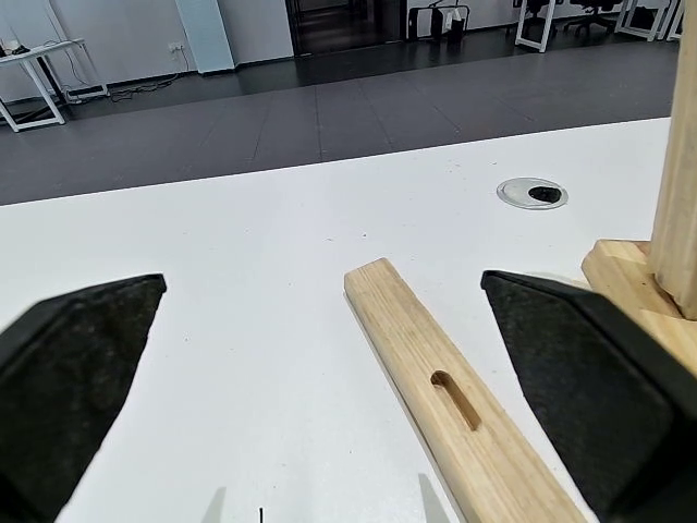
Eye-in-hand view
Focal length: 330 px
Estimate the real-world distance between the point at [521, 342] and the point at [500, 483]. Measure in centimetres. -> 9.3 cm
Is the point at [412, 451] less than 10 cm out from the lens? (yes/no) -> no
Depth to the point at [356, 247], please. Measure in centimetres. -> 31.2 cm
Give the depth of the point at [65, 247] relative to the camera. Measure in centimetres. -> 37.5 cm
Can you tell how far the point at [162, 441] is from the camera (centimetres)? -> 19.0 cm
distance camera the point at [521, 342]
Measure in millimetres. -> 81 mm
